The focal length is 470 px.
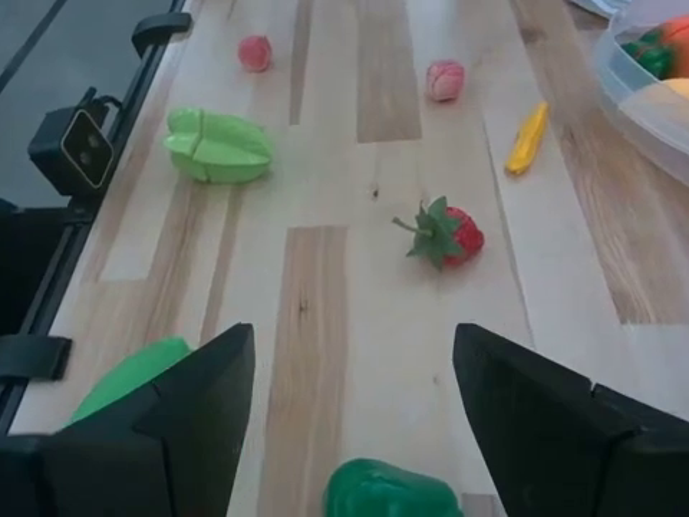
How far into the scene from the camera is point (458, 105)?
13.69 inches

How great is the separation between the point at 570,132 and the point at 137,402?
0.330 m

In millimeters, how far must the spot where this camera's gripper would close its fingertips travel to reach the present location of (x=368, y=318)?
146

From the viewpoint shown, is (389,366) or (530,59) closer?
(389,366)

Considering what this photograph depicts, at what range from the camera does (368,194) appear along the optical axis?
30.6cm

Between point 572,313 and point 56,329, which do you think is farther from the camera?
point 56,329

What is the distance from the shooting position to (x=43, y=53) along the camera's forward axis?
2148 mm

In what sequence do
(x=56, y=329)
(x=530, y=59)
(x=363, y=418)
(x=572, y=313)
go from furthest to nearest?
(x=530, y=59) > (x=56, y=329) > (x=572, y=313) > (x=363, y=418)

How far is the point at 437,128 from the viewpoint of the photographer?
336 millimetres

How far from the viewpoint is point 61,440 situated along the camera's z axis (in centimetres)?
3.6

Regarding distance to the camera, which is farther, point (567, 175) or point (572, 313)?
point (567, 175)

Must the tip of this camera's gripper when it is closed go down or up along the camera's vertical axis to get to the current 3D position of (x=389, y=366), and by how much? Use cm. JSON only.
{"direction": "down", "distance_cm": 3.5}

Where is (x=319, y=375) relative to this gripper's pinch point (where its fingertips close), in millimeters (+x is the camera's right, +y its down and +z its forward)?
(-16, 40, 129)

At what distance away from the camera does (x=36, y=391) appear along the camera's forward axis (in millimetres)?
245

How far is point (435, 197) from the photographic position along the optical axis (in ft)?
0.983

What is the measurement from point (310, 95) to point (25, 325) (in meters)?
0.261

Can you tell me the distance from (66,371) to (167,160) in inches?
6.62

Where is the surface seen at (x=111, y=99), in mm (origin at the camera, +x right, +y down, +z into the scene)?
(-194, -132, 374)

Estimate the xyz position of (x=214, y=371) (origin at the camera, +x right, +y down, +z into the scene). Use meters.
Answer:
(-0.022, 0.019, 0.077)

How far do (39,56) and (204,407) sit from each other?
2714 millimetres

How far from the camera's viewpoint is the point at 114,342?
25.9cm

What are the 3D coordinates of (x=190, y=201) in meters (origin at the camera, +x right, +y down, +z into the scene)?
(-0.107, -0.039, 0.317)

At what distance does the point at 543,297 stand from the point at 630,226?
73 mm

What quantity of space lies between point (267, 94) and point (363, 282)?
19.9 cm

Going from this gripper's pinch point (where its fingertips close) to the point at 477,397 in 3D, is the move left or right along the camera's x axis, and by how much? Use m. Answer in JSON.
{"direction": "right", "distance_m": 0.024}

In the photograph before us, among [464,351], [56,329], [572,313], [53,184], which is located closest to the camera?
[464,351]

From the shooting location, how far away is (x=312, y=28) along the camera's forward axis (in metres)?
0.432
